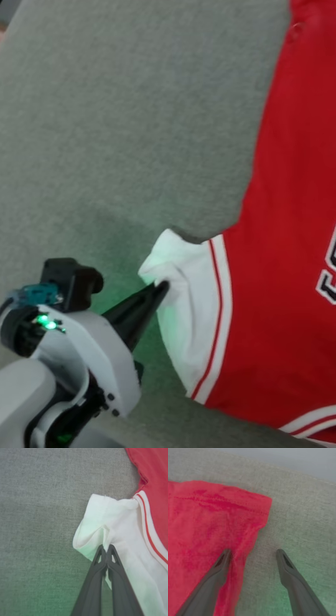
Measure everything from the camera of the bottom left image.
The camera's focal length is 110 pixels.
Query: Quick one: depth of the white sleeve near x=120, y=522?
Result: 11.2 cm
Query: What's the camera's distance to pixel x=123, y=532?
Result: 11.1 cm
Query: How far does pixel x=55, y=526 lie from the point of view of this shot?
Result: 11.9 cm
